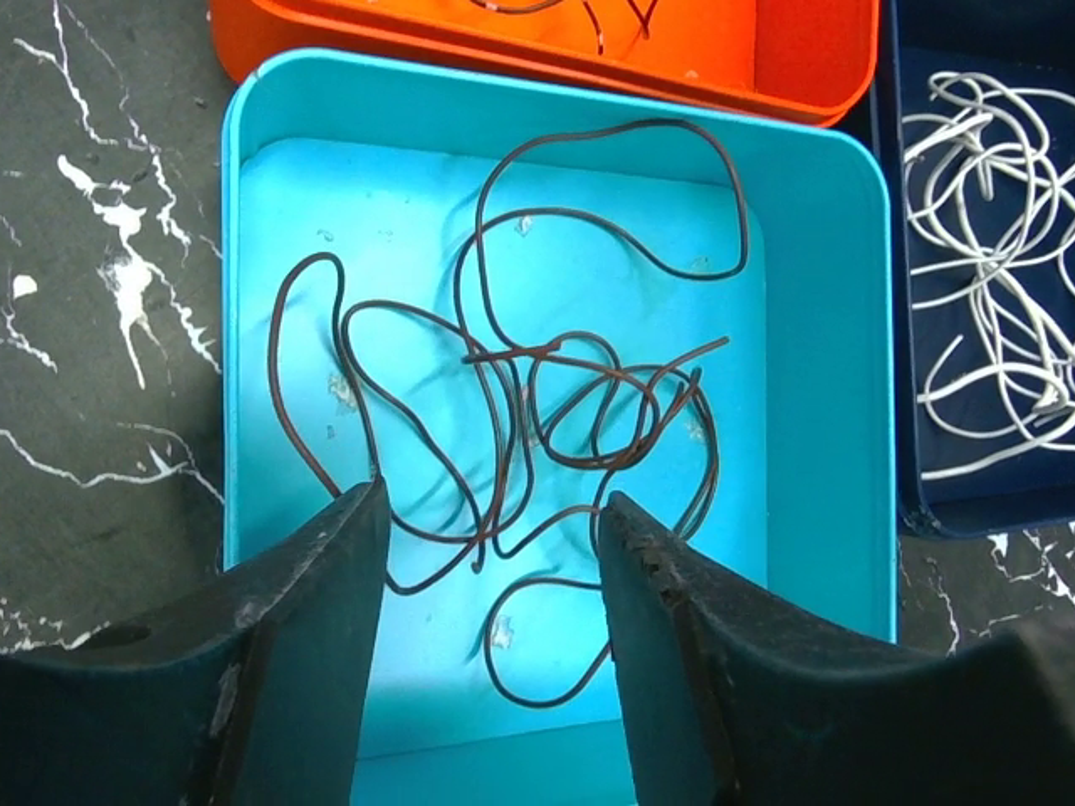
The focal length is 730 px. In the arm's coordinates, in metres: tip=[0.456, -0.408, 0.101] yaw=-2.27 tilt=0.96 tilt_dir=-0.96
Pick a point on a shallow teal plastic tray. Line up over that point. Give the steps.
Shallow teal plastic tray: pixel (367, 138)
Spot straight below the gripper: (405, 477)
Gap right in the image ≈ -0.014 m
Gap up in the image ≈ 0.099 m
Image right, in the arm's axes = (cos(yaw), sin(yaw)) = (cos(-2.27), sin(-2.27)) = (-0.644, -0.765)
Image up, in the arm's axes = (-sin(yaw), cos(yaw)) = (0.765, -0.644)
Move = gap right × image right + gap up × image up = -0.014 × (-0.644, -0.765) + 0.099 × (0.765, -0.644) = (0.085, -0.053) m
Target = tip + move = (0.456, -0.408) + (0.085, -0.053) = (0.541, -0.461) m
Distance to move = √(0.085² + (-0.053)²) = 0.100 m
Lined up before moving (within 0.02 m)? 0.100 ≥ 0.02, so no
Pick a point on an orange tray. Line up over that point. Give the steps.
Orange tray: pixel (761, 57)
Spot straight below the gripper: (405, 477)
Gap right in the image ≈ 0.127 m
Gap up in the image ≈ 0.149 m
Image right, in the arm's axes = (cos(yaw), sin(yaw)) = (cos(-2.27), sin(-2.27)) = (-0.644, -0.765)
Image up, in the arm's axes = (-sin(yaw), cos(yaw)) = (0.765, -0.644)
Move = gap right × image right + gap up × image up = 0.127 × (-0.644, -0.765) + 0.149 × (0.765, -0.644) = (0.032, -0.193) m
Target = tip + move = (0.456, -0.408) + (0.032, -0.193) = (0.488, -0.601) m
Distance to move = √(0.032² + (-0.193)²) = 0.196 m
Lined up before moving (within 0.02 m)? 0.196 ≥ 0.02, so no
